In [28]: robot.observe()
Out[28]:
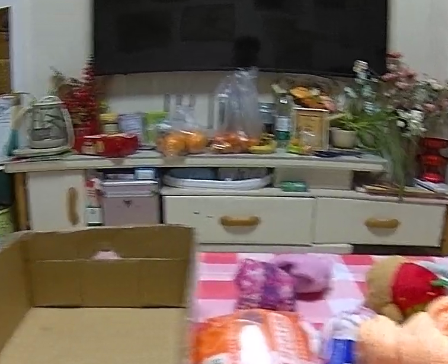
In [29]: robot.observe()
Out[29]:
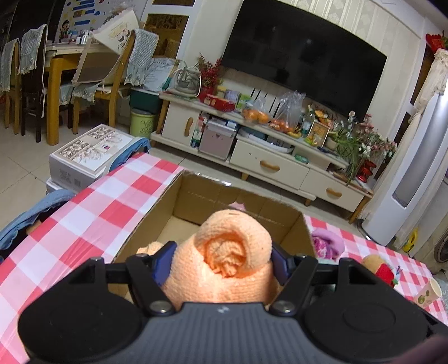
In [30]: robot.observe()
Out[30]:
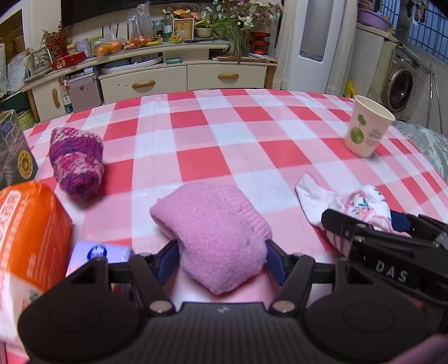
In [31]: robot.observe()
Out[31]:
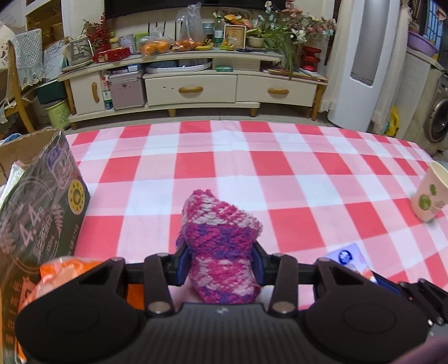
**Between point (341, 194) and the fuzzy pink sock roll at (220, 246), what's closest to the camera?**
the fuzzy pink sock roll at (220, 246)

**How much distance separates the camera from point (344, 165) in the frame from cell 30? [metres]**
approx. 0.24 m

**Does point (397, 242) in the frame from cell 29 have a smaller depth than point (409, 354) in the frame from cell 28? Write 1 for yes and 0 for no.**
0

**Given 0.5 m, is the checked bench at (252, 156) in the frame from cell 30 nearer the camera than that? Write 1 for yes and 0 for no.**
1

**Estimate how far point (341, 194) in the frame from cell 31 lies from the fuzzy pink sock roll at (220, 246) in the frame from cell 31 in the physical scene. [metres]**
approx. 0.21 m

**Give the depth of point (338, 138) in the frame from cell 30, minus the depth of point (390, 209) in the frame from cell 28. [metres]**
-1.24 m

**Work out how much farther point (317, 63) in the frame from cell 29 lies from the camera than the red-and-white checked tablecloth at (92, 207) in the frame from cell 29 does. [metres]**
approx. 0.84 m

